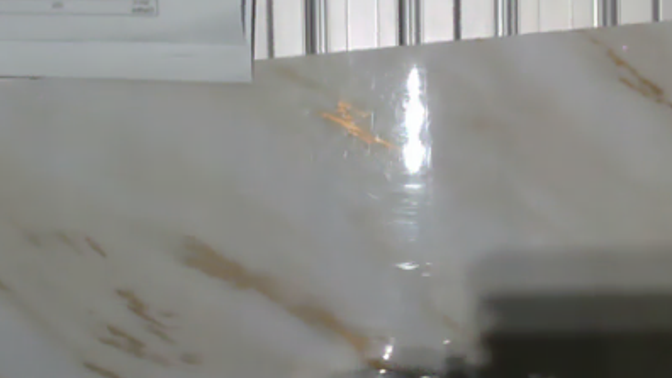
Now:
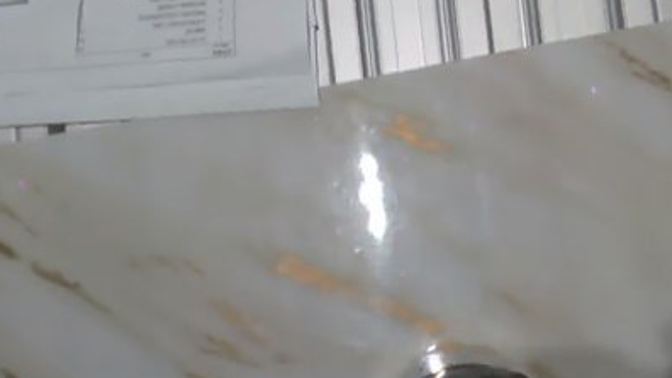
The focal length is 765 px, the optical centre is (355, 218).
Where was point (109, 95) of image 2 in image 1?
[17, 45]
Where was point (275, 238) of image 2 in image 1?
[192, 227]
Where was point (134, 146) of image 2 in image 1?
[43, 107]
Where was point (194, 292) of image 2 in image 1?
[99, 278]
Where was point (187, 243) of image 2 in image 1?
[95, 223]
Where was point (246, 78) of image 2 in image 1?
[173, 41]
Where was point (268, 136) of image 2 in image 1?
[193, 111]
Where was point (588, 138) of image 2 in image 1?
[554, 150]
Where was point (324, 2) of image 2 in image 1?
out of view
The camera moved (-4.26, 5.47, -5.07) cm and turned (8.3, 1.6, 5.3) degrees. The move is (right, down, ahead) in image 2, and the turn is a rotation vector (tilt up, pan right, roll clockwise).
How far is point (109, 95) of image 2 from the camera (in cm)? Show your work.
In image 1: (17, 45)
Lens distortion: small
Without the rotation = (17, 45) rotated by (-8.3, -1.6, -5.3) degrees = (-12, 189)
Shift in x = -12 - 109 = -121 px
Pixels from centre = -12 - 355 = -367 px
Depth = (focal length * move right - pixels from centre * move ahead) / shift = (765 * (-4.26) - (-367) * (-5.07)) / (-121) = (-3258.9 - 1860.69) / (-121) = -5119.59 / (-121) = 42.3 cm
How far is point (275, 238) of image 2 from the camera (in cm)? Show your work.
In image 1: (192, 227)
Lens distortion: small
Without the rotation = (192, 227) rotated by (-8.3, -1.6, -5.3) degrees = (174, 356)
Shift in y = 356 - 238 = 118 px
Pixels from centre = 356 - 218 = 138 px
Depth = (focal length * move down - pixels from centre * move ahead) / shift = (765 * 5.47 - 138 * (-5.07)) / 118 = (4184.55 - (-699.66)) / 118 = 4884.21 / 118 = 41.4 cm
